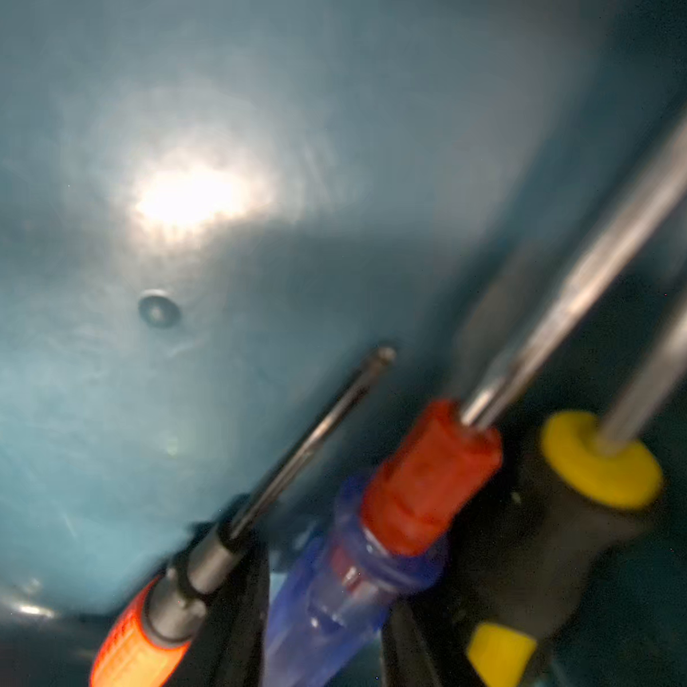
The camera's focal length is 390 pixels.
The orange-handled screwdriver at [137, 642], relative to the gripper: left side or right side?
Left.
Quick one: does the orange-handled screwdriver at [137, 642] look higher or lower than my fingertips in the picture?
Lower.
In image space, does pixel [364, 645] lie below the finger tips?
Yes.
